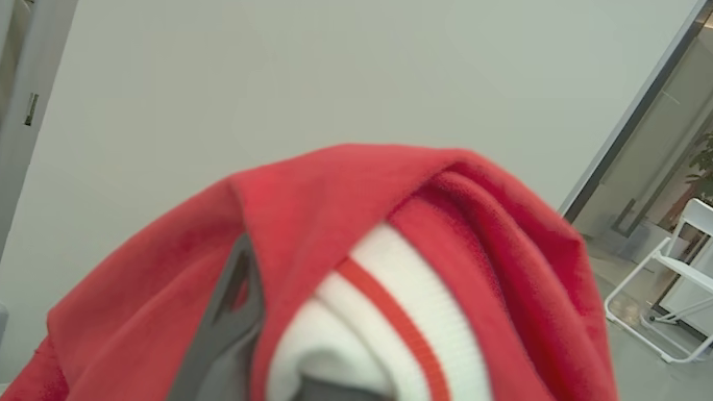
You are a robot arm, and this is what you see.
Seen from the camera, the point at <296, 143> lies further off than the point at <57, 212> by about one hundred eighteen millimetres.
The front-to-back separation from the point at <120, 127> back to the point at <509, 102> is two hundred seventy-seven millimetres.
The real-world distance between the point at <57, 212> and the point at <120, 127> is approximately one hundred twenty-three millimetres.
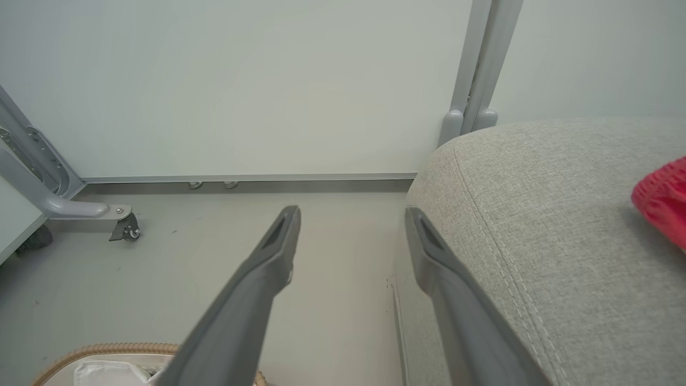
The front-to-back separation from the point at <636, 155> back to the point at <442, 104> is three hundred thirty-one millimetres.
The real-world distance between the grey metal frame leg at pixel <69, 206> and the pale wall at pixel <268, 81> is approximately five hundred eighty-two millimetres.
